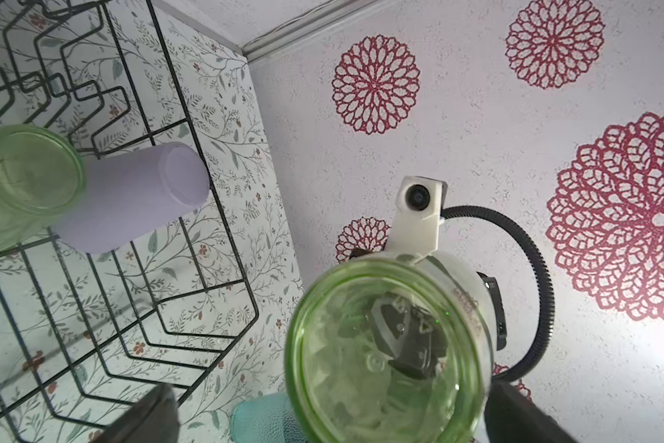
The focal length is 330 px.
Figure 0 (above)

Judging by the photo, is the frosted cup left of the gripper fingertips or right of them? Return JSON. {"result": "left"}
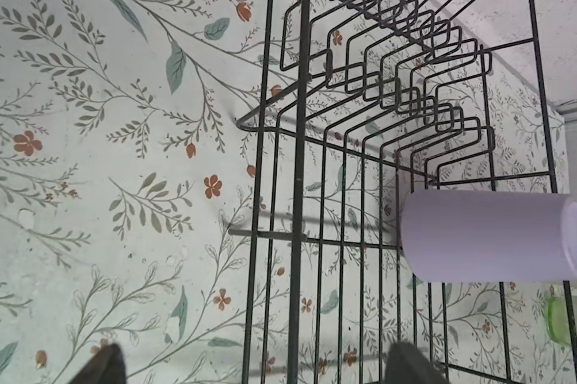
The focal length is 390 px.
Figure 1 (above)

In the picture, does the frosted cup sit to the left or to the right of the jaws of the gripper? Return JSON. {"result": "right"}
